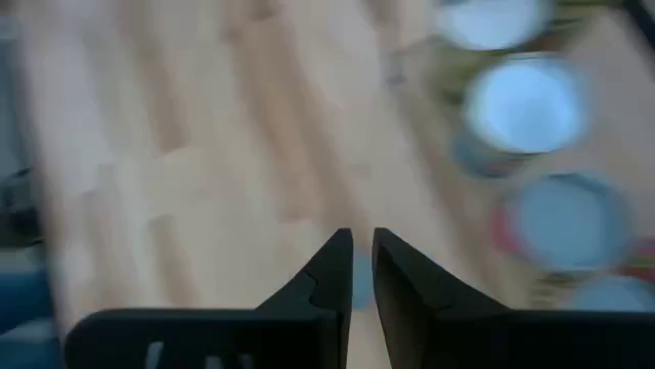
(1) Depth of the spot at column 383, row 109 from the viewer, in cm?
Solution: It's about 37.9 centimetres away.
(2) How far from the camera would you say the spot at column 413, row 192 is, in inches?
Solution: 14.1 inches from the camera.
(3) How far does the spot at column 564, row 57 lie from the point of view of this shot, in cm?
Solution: Roughly 30.6 centimetres from the viewpoint.
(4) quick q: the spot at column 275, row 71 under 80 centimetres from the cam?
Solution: Yep.
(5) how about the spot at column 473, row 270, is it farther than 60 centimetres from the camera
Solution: Nope.
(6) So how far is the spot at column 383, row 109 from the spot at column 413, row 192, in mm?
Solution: Straight line: 101 millimetres.
